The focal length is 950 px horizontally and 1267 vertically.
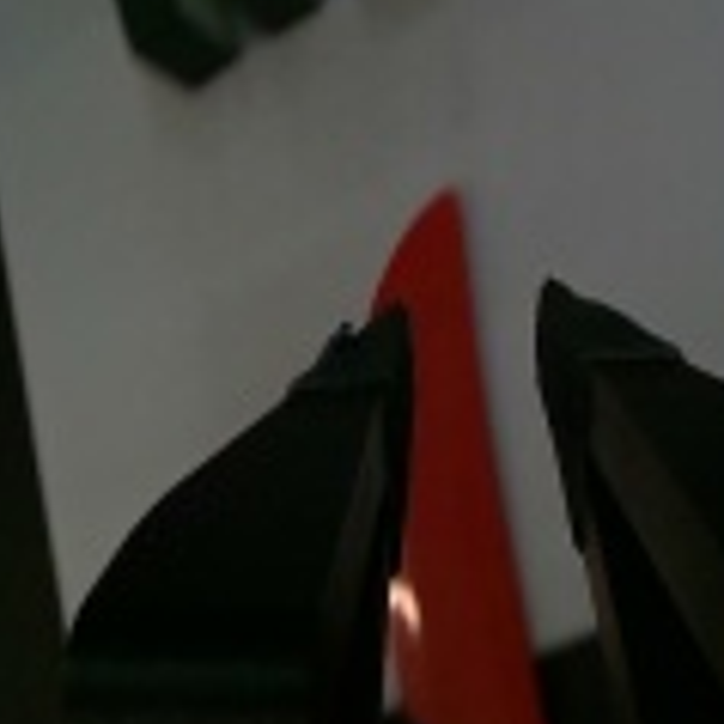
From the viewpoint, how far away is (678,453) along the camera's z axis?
0.092 metres

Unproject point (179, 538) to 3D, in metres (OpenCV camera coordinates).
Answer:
(-0.016, 0.011, 0.087)

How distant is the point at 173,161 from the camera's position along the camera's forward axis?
1.003 feet

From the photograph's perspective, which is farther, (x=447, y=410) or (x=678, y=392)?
(x=447, y=410)

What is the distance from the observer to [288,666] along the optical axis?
2.91 inches

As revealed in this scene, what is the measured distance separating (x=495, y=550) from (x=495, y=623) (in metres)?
0.014

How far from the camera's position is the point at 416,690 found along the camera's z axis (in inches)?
10.45

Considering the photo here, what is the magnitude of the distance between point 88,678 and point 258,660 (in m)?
0.013

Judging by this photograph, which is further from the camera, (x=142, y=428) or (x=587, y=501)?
(x=142, y=428)

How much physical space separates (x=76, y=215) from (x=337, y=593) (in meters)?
0.255

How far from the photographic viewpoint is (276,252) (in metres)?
0.291

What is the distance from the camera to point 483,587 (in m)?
0.260

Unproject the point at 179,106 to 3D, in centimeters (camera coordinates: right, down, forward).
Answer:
(-5.8, -6.2, 30.6)

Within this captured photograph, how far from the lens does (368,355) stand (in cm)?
12.1

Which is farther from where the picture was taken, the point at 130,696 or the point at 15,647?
the point at 15,647

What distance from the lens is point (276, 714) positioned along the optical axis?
2.87 inches

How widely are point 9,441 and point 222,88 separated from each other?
11.2 centimetres

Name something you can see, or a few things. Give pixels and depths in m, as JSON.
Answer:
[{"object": "knife", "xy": [441, 617], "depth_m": 0.264}]
